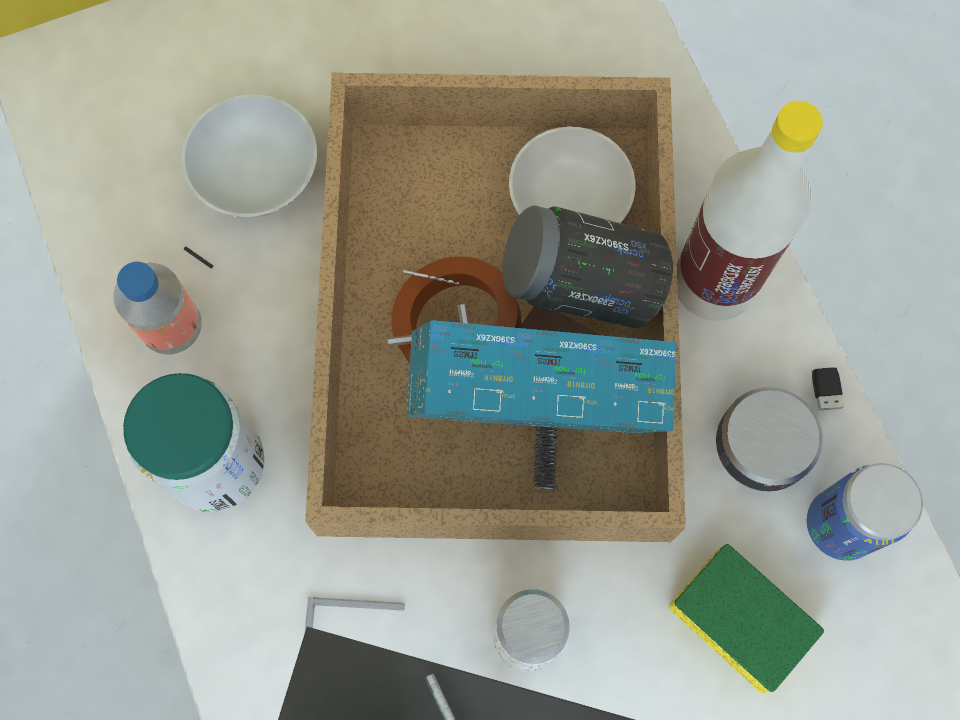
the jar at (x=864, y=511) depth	0.913 m
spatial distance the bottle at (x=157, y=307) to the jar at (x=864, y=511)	0.582 m
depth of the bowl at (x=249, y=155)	1.123 m
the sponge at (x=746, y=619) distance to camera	0.965 m
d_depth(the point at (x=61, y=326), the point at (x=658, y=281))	0.771 m
